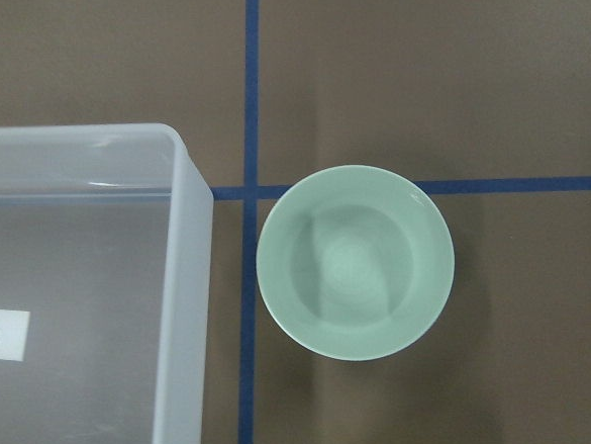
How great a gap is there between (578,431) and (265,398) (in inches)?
8.10

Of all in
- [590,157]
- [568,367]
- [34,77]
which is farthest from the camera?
[34,77]

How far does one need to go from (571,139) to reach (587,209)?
52 millimetres

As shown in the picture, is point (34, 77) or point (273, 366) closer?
point (273, 366)

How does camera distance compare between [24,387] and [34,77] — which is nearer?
[24,387]

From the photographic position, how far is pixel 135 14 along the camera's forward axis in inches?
14.62

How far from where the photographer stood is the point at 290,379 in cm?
31.9

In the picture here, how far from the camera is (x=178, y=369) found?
0.251 m

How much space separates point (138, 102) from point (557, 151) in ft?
1.012

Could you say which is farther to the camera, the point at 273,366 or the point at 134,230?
the point at 134,230

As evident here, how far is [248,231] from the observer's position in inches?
13.30

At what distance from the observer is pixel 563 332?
311 mm

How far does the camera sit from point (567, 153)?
330 mm

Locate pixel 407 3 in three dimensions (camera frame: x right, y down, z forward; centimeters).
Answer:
(8.5, -16.6, 35.7)

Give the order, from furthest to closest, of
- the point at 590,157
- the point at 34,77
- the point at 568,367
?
the point at 34,77 > the point at 590,157 > the point at 568,367

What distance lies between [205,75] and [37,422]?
0.275 meters

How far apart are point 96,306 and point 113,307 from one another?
0.013 m

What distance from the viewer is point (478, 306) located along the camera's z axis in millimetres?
318

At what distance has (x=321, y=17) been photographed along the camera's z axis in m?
0.360

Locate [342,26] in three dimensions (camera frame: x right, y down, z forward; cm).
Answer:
(3.6, -14.8, 35.7)

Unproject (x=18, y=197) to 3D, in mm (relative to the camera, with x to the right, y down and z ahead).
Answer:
(-206, -18, 353)

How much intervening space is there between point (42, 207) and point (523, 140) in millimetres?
354

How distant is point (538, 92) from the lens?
33.8 cm
